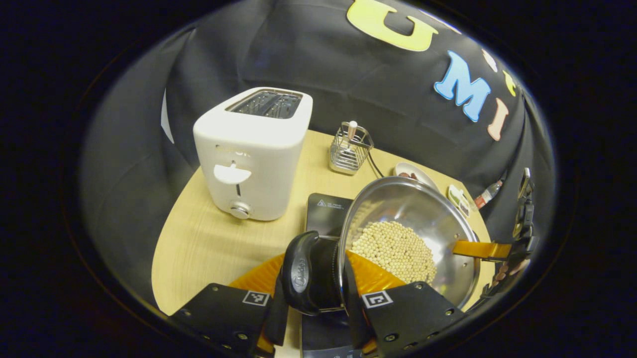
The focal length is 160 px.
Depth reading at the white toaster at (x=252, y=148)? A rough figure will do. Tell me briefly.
About 14 cm from the camera.
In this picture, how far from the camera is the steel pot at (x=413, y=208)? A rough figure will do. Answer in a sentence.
The depth is 24 cm.
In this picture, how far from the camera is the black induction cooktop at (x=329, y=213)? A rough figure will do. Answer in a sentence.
The depth is 23 cm.
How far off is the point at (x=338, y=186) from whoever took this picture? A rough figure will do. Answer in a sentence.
I'd say 35 cm.
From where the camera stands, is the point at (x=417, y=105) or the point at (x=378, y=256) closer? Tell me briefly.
the point at (x=378, y=256)
